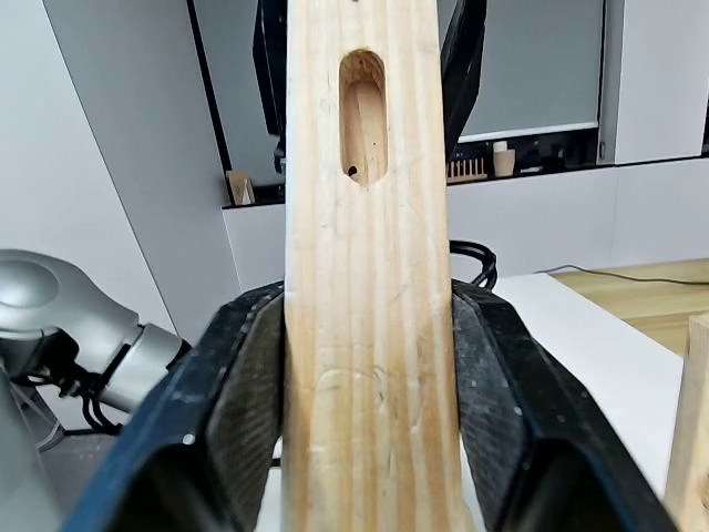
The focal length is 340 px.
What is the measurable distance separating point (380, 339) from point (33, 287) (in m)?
0.29

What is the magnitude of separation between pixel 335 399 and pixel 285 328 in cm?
2.0

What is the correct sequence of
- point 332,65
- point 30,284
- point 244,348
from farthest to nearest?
1. point 30,284
2. point 332,65
3. point 244,348

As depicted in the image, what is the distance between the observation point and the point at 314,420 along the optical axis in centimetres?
7.5

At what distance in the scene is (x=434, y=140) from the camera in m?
0.09

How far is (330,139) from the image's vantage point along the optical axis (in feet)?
0.28

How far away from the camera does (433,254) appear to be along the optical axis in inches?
3.16

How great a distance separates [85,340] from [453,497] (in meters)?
0.30

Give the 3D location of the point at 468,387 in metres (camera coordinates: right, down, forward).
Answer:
(0.022, 0.022, 0.069)

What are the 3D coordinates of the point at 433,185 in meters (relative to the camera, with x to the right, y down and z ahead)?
(0.018, -0.023, 0.084)

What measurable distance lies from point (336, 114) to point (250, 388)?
68 millimetres

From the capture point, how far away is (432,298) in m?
0.08

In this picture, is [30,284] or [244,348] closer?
[244,348]

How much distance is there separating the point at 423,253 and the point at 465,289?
14 mm

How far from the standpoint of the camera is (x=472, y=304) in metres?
0.07

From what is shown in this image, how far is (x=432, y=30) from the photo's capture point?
0.09 m

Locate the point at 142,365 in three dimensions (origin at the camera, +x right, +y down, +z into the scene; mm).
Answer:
(-177, 71, 273)

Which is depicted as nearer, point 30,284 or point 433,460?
point 433,460

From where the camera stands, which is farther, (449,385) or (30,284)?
(30,284)

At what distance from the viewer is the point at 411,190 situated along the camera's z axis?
0.274 ft

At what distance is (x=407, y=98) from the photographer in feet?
0.29

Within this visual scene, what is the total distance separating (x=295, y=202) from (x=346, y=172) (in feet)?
0.05

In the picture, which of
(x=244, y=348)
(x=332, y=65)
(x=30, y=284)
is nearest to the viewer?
(x=244, y=348)
